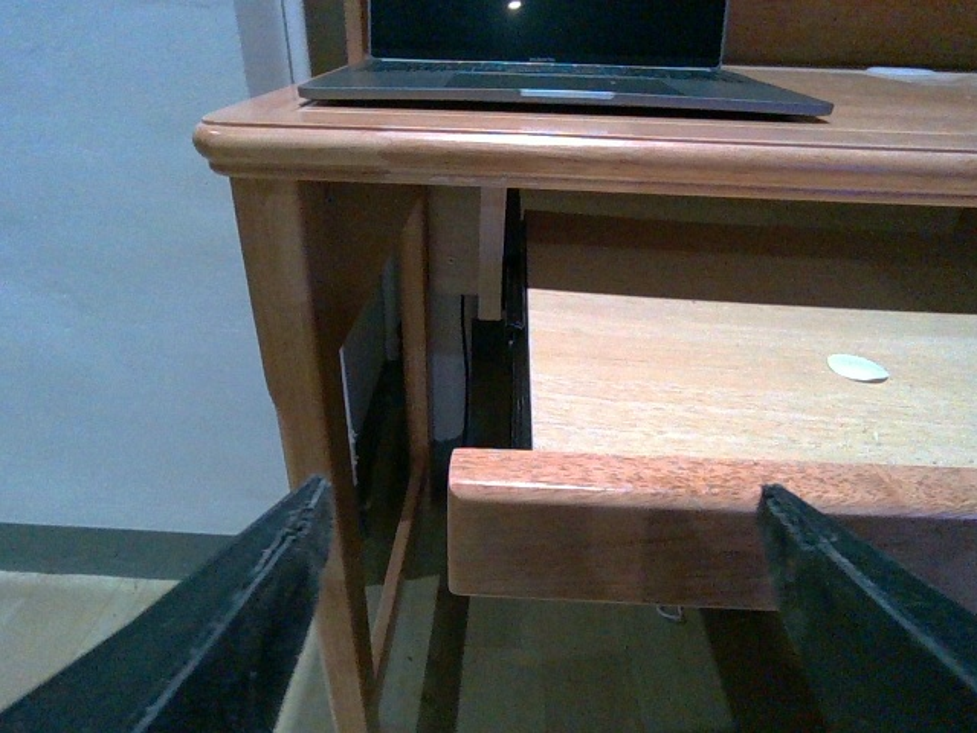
What advance is still needed to bring the fingertips level with the small flat white disc? Round it.
16 cm
I'm aiming for the small flat white disc: left or right from here?
Right
